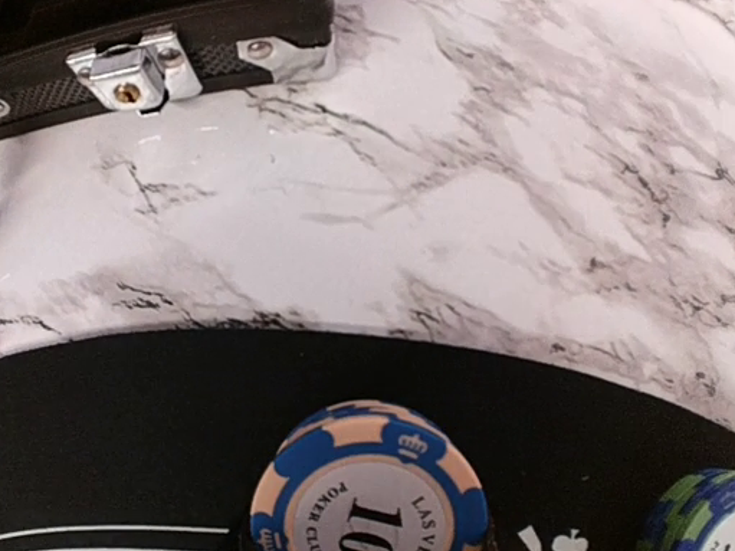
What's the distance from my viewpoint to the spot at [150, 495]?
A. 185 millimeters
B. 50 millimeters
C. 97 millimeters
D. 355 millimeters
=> C
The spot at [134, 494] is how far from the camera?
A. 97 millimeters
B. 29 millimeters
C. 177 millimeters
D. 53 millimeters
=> A
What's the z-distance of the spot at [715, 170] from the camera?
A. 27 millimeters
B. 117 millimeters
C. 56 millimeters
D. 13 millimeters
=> B
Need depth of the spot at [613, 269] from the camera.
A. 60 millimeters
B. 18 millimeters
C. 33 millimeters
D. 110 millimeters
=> D
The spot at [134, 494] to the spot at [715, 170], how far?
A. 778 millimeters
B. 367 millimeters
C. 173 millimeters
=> C
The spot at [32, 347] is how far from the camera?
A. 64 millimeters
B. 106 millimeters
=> B
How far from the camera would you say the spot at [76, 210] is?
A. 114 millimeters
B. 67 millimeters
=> A
